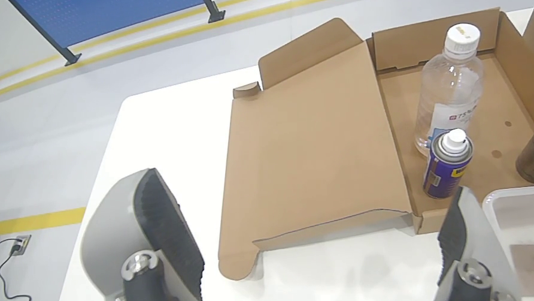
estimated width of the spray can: 39 millimeters.
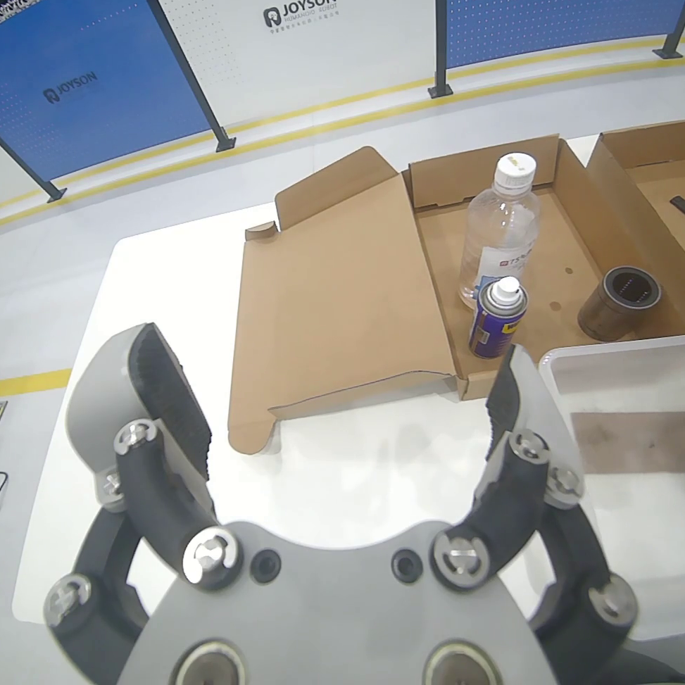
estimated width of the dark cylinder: 54 millimeters.
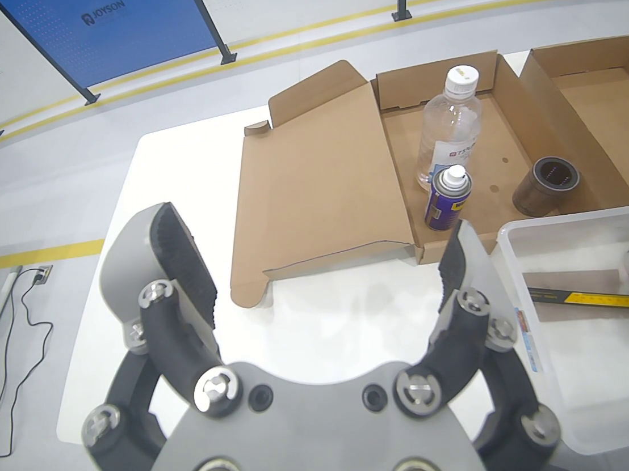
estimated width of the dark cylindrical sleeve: 54 millimeters.
